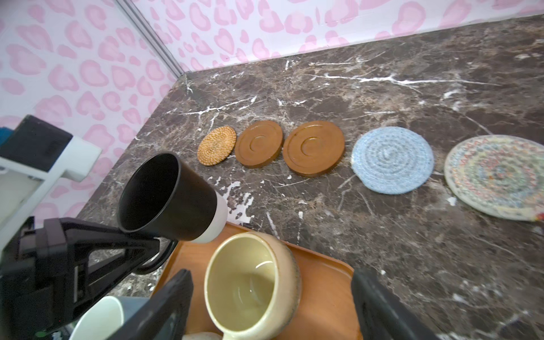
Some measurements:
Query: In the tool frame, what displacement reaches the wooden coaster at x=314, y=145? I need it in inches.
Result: Right 3.3 in, down 1.2 in, forward 10.3 in.
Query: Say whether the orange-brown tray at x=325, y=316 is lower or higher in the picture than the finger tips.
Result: Lower.
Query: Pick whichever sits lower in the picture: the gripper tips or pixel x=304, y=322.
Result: Pixel x=304, y=322.
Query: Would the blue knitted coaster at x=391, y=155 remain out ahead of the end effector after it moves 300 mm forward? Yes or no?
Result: No.
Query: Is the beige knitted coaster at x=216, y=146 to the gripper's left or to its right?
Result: Left.
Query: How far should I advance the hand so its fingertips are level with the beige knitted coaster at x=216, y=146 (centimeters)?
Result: ~36.4 cm.
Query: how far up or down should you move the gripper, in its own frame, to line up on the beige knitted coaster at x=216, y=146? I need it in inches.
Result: Down 2.8 in.
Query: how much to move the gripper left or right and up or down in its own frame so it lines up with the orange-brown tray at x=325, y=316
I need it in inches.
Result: Right 2.6 in, down 6.2 in.
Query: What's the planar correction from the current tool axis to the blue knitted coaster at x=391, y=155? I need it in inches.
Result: Right 7.2 in, down 0.8 in.
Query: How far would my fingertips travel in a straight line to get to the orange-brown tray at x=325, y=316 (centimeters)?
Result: ~18.2 cm.
